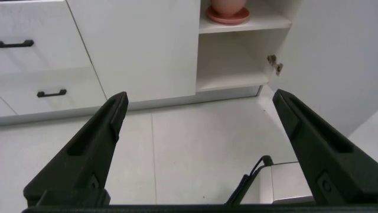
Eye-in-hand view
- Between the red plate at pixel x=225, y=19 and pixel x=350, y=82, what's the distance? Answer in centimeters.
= 45.7
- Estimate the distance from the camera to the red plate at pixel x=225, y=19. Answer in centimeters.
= 72.3
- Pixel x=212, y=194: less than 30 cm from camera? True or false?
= false
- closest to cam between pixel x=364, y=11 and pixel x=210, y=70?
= pixel x=364, y=11
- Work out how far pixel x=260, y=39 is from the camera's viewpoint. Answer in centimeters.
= 93.7
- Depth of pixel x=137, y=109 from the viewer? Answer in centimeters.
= 94.6
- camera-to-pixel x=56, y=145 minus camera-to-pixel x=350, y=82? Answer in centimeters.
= 21.5
